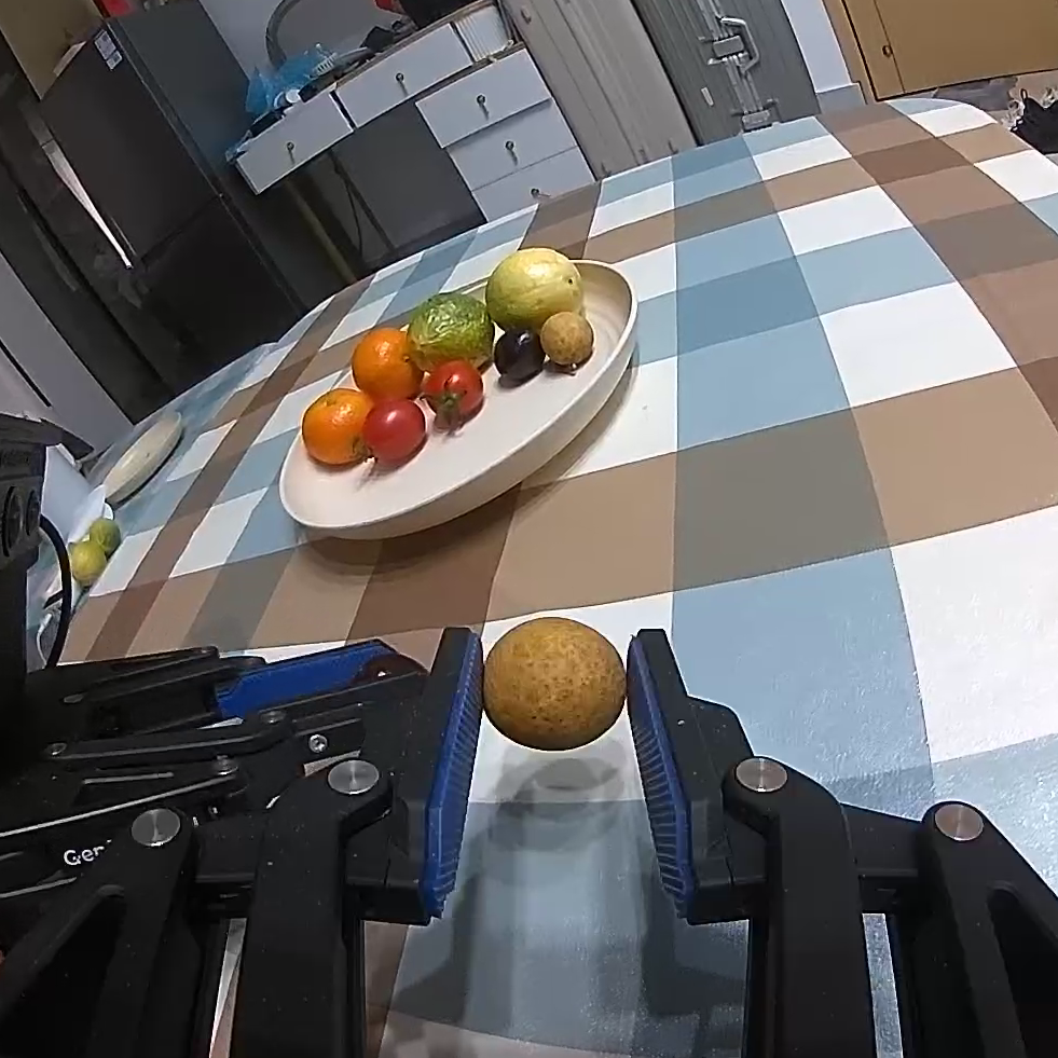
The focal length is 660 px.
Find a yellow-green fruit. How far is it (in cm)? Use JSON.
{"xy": [553, 676], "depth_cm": 11.6}
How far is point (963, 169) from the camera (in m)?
0.29
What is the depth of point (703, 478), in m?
0.22
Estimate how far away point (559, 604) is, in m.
0.21
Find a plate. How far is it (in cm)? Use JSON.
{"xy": [152, 448], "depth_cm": 92.1}
